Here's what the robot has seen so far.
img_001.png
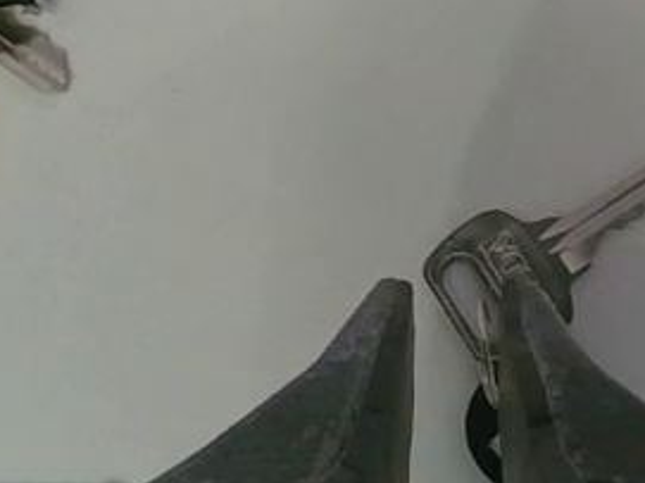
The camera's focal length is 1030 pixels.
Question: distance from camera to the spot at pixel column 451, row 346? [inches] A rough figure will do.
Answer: The estimated depth of the spot at pixel column 451, row 346 from the camera is 7 inches.

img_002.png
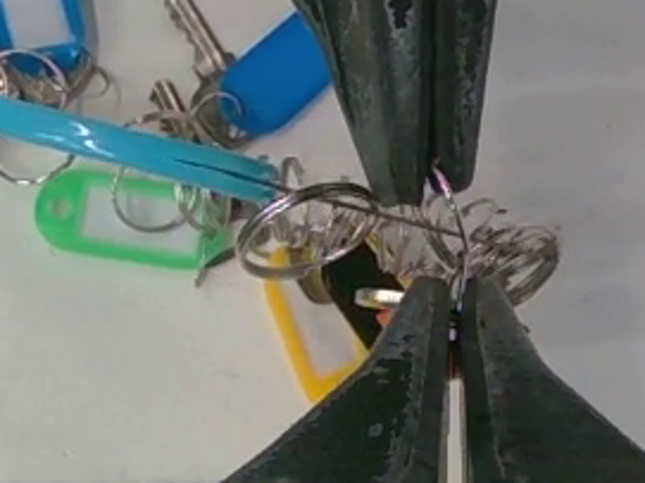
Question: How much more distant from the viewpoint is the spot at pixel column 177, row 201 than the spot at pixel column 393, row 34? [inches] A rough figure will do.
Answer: In this image, the spot at pixel column 177, row 201 is behind the spot at pixel column 393, row 34 by roughly 6 inches.

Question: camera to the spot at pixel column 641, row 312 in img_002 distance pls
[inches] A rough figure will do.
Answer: The spot at pixel column 641, row 312 in img_002 is at a depth of 12 inches.

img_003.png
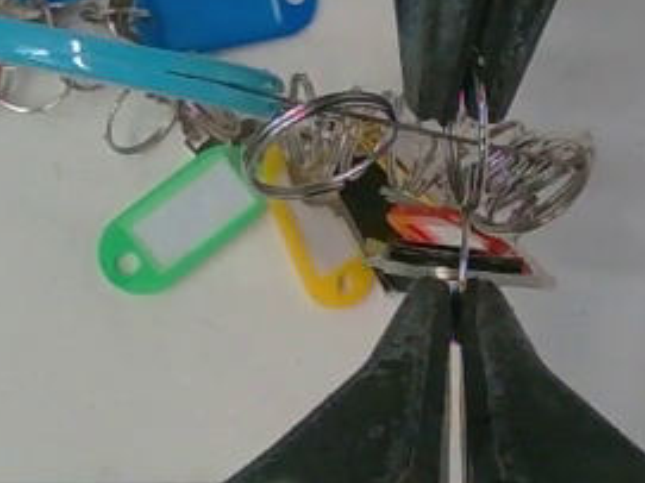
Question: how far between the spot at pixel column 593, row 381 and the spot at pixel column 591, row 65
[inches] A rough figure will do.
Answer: As the crow flies, the spot at pixel column 593, row 381 to the spot at pixel column 591, row 65 is 4 inches.

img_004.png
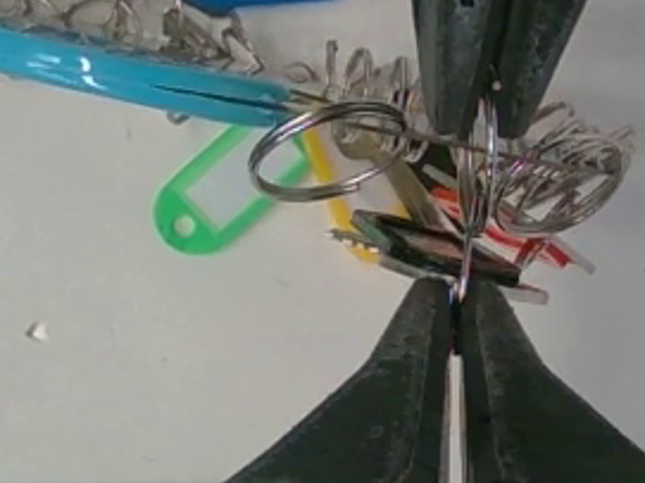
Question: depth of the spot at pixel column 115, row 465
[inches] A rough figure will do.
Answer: Relative to the camera, the spot at pixel column 115, row 465 sits at a depth of 11 inches.

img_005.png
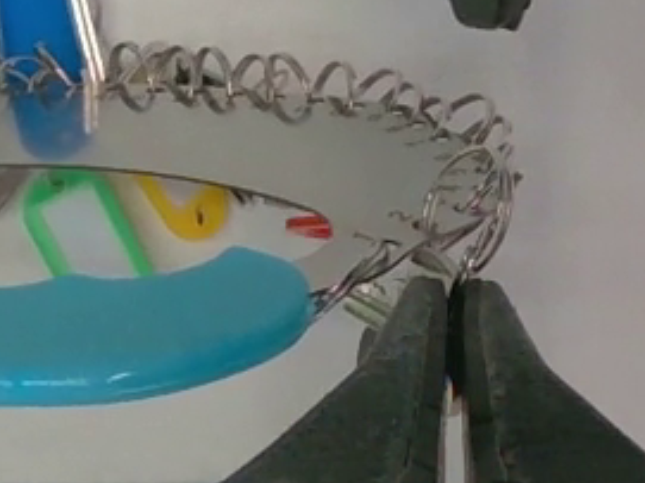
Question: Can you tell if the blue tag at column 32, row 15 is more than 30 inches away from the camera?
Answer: No.

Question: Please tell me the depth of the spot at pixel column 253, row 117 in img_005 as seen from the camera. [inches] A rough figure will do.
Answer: The spot at pixel column 253, row 117 in img_005 has a depth from the camera of 12 inches.

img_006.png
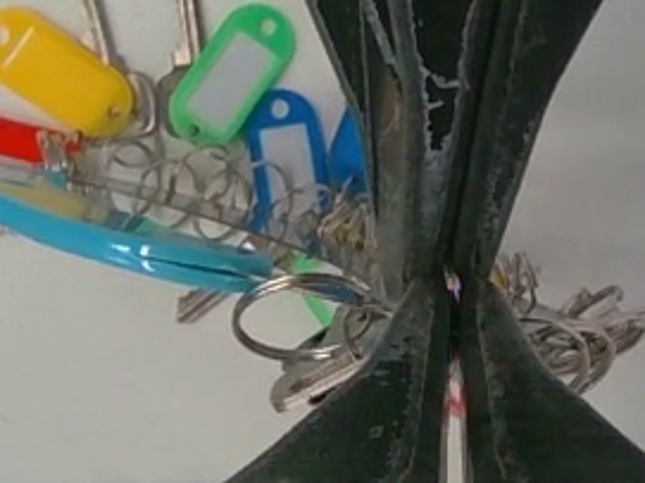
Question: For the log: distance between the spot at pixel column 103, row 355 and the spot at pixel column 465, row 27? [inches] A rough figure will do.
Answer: As the crow flies, the spot at pixel column 103, row 355 to the spot at pixel column 465, row 27 is 9 inches.

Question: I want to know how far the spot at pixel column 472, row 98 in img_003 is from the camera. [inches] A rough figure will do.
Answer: The distance between the camera and the spot at pixel column 472, row 98 in img_003 comes out to 5 inches.

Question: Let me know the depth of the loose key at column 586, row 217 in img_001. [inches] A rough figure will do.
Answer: The distance from the camera to the loose key at column 586, row 217 in img_001 is 7 inches.

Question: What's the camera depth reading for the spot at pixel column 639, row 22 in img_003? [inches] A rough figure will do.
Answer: The spot at pixel column 639, row 22 in img_003 lies at roughly 12 inches from the camera.

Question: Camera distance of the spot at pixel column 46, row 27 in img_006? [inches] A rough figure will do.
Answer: The camera depth at the spot at pixel column 46, row 27 in img_006 is 12 inches.

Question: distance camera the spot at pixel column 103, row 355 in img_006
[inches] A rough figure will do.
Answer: The z-distance from the camera to the spot at pixel column 103, row 355 in img_006 is 13 inches.

